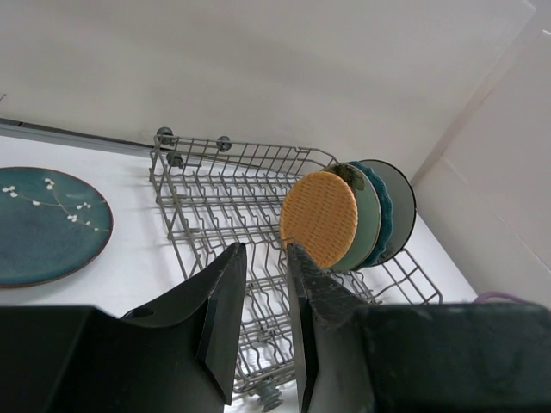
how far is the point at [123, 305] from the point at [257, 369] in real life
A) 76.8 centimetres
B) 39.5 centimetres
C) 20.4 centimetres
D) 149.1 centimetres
C

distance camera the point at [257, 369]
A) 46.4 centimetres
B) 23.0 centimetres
A

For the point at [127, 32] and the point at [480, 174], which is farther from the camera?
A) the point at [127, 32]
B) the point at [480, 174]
B

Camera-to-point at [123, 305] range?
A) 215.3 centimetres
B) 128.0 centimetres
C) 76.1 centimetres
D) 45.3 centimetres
D

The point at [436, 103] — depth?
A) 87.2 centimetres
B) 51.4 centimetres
A

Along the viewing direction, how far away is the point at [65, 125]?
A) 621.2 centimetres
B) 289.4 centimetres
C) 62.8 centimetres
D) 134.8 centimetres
C

